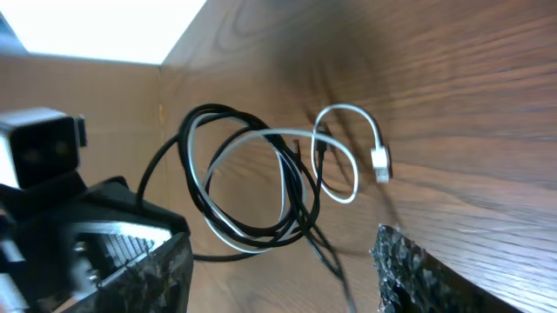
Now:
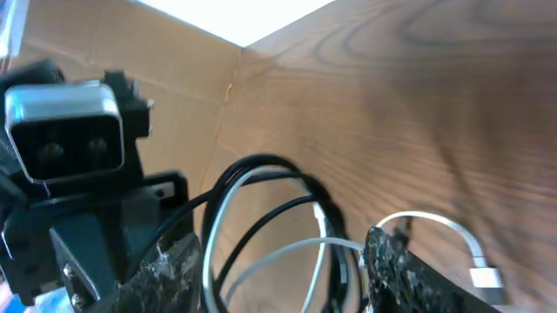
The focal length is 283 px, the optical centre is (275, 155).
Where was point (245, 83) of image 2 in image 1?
[172, 99]
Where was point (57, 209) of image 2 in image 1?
moved
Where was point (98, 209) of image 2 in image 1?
moved
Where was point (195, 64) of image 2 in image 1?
[117, 98]
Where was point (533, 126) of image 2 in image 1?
[383, 42]
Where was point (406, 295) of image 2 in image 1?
on the gripper
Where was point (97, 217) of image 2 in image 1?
moved
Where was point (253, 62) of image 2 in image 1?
[172, 75]
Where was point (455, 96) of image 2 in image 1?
[325, 40]
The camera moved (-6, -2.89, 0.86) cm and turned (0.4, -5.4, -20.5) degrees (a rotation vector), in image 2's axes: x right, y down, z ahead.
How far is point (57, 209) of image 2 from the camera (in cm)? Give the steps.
Same point in image 1: it moved, so can't triangulate
Depth by eye ~ 14.8 cm
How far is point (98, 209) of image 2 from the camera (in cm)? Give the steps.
Same point in image 1: it moved, so can't triangulate
Depth by eye ~ 15.1 cm
